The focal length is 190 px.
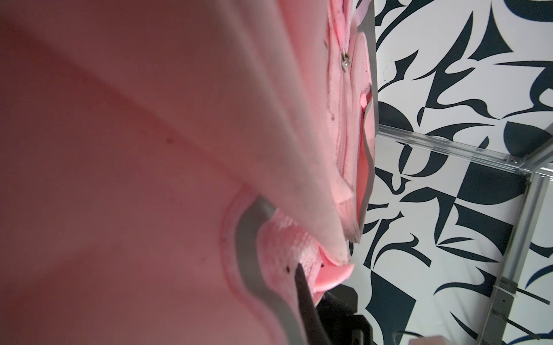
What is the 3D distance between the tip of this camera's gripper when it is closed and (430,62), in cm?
60.1

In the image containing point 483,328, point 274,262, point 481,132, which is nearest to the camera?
point 274,262

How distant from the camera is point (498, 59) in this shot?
0.401 m

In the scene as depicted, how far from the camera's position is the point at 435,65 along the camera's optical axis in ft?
1.565

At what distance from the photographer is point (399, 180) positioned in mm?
712

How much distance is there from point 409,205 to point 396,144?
226mm

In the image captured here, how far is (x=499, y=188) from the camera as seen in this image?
0.586 metres

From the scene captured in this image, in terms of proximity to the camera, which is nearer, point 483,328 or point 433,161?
point 483,328

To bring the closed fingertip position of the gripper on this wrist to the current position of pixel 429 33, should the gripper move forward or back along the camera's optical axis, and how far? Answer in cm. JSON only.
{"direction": "forward", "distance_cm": 33.0}

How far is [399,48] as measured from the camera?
484 mm

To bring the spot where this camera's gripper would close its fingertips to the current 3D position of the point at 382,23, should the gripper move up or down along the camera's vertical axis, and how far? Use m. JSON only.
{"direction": "up", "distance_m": 0.361}

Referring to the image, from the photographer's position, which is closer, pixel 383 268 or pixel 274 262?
pixel 274 262

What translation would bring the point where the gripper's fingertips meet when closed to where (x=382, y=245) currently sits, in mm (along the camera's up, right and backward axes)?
(-206, 341, -569)

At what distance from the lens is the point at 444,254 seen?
0.586m

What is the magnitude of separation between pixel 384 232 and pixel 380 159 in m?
0.261

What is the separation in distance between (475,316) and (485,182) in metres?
0.362

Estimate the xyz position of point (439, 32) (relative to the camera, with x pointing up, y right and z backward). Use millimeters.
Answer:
(266, 335, -412)

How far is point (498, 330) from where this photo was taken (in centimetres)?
47.3

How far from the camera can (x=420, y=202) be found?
66.0cm

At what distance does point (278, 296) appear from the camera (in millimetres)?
70

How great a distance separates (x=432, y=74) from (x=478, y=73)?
8.7 centimetres

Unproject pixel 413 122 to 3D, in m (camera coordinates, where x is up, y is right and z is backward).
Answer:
(0.142, 0.461, -0.686)

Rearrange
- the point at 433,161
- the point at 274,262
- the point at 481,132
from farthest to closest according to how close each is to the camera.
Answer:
1. the point at 433,161
2. the point at 481,132
3. the point at 274,262

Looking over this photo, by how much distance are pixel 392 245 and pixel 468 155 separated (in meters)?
0.375

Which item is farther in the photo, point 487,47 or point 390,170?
point 390,170

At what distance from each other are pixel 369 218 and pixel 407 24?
0.552 meters

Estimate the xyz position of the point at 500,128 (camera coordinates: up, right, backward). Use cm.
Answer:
(9.4, 59.8, -53.1)
